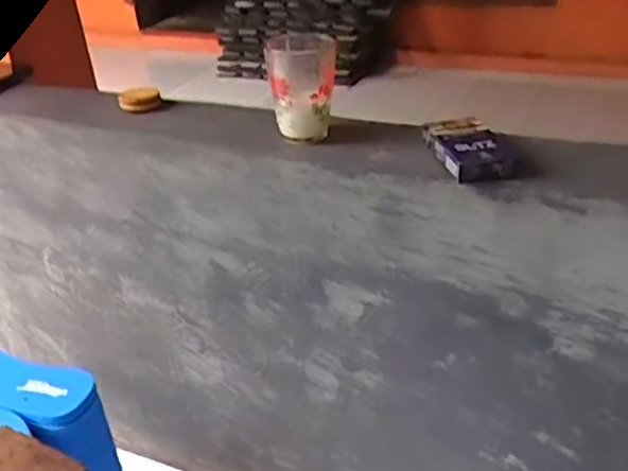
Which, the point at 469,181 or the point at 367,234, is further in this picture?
the point at 367,234

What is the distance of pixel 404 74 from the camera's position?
6.814 feet

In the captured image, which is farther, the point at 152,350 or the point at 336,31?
the point at 336,31

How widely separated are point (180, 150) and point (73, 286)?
0.976 feet

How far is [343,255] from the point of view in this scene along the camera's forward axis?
0.654 m

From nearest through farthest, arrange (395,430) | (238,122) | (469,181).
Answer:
(469,181)
(238,122)
(395,430)

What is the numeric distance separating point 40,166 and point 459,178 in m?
0.500

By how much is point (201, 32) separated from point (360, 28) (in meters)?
0.577

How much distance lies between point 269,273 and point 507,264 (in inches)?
9.94

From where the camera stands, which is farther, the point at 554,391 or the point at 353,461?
the point at 353,461

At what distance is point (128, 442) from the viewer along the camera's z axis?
3.290 ft

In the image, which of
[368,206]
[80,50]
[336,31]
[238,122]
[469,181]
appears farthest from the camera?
[336,31]

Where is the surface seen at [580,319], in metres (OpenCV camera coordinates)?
(0.234, 0.074, 0.579)

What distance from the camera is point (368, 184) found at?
60.0cm

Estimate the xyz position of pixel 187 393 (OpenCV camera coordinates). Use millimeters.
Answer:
(-168, 209, 876)

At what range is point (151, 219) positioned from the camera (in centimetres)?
74.4

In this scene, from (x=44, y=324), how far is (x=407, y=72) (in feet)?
4.757

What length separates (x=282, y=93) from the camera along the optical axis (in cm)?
62.5

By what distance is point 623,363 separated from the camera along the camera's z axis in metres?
0.584

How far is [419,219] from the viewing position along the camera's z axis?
1.959 feet

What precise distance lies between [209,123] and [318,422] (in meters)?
0.375

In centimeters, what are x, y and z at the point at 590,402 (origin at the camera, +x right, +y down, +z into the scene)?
(25.8, 15.6, 61.5)

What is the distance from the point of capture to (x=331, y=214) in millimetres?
639
